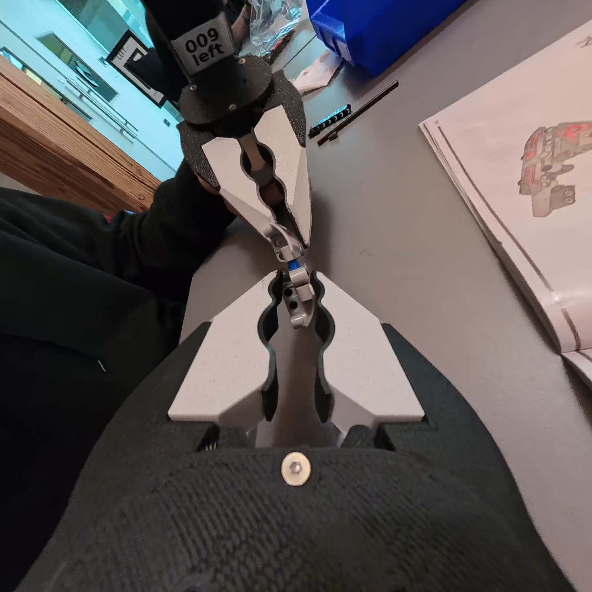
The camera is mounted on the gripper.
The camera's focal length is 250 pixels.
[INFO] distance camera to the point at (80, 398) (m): 0.220
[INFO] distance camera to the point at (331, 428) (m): 0.140
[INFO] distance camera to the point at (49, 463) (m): 0.186
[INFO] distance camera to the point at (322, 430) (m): 0.142
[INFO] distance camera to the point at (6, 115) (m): 0.534
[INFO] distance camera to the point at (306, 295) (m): 0.125
